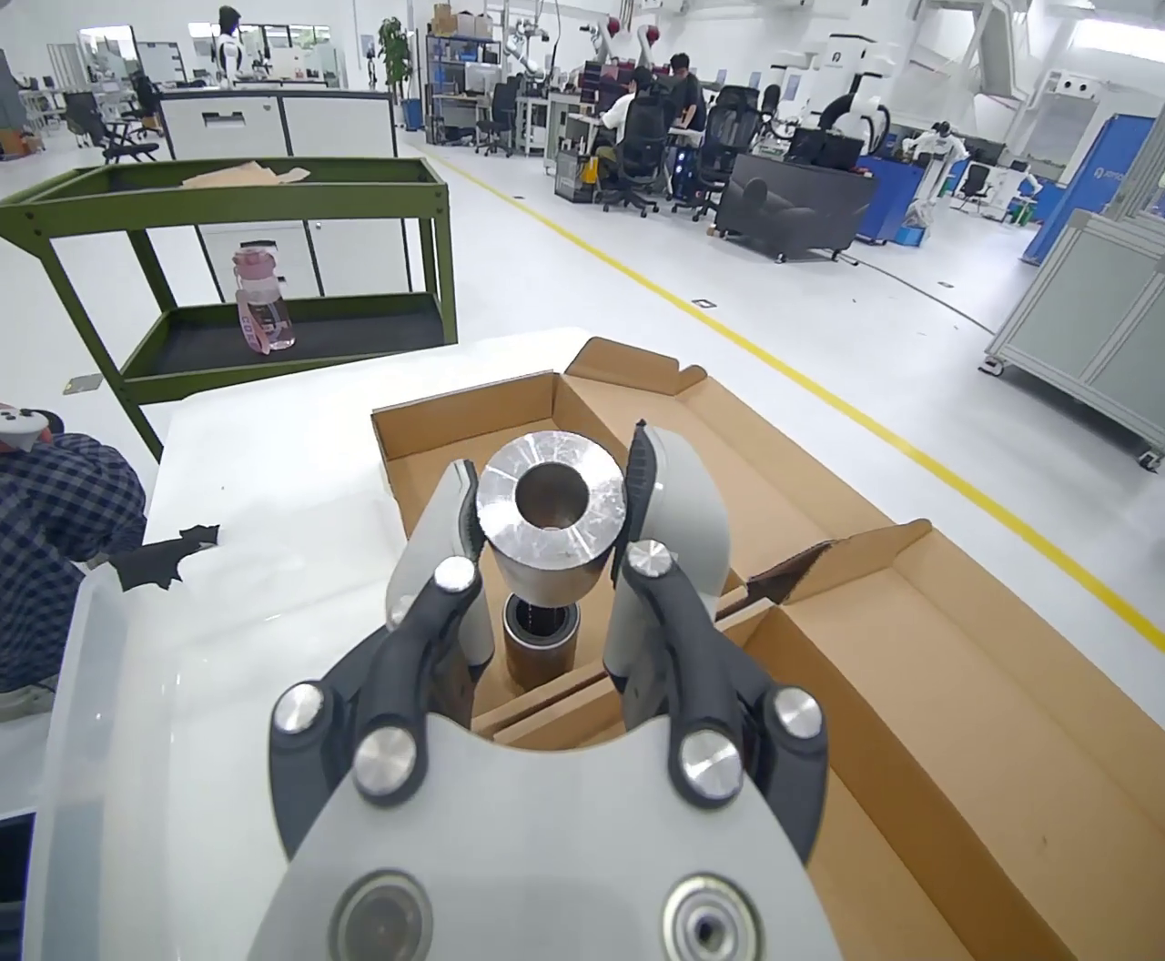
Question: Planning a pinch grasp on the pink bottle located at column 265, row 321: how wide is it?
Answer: Approx. 9.0 cm.

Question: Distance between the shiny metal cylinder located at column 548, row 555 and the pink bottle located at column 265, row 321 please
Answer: Approx. 113.3 cm.

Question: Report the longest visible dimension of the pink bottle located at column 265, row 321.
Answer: Approx. 21.6 cm.

